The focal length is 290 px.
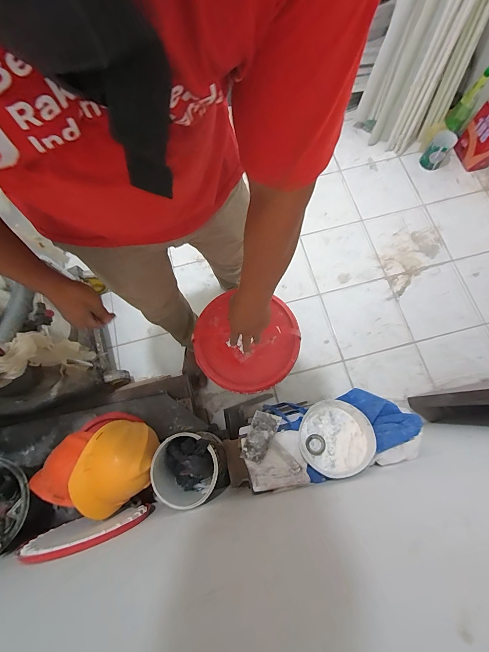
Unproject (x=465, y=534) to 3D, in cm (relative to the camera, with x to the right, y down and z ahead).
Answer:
(45.2, 42.7, 59.5)

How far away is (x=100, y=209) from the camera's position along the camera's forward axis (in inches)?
14.48

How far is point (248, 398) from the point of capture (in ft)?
3.947

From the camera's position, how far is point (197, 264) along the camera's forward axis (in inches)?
53.73

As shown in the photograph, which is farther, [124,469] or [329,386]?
[329,386]

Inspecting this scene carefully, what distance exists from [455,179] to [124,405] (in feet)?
6.118

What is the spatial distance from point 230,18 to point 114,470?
2.933 feet

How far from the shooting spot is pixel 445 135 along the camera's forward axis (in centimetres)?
138.0

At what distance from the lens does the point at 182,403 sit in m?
1.062

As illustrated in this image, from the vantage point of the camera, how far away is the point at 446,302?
1.261 m

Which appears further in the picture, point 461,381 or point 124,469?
point 461,381

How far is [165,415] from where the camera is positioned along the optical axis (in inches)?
40.91

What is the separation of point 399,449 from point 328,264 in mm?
817

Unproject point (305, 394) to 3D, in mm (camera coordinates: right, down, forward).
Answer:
(246, 279, 1177)

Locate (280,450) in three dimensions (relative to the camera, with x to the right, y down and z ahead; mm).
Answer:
(92, 322, 749)

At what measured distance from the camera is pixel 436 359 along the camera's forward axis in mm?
1266

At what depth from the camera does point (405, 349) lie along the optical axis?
3.951 ft

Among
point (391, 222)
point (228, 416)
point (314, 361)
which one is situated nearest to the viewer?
point (228, 416)

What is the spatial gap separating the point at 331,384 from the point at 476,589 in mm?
686

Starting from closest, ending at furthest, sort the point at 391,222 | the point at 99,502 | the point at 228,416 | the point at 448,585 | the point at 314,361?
1. the point at 448,585
2. the point at 99,502
3. the point at 228,416
4. the point at 314,361
5. the point at 391,222

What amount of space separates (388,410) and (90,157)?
76.7 centimetres

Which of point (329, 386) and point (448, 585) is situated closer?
point (448, 585)

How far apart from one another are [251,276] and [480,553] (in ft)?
2.301
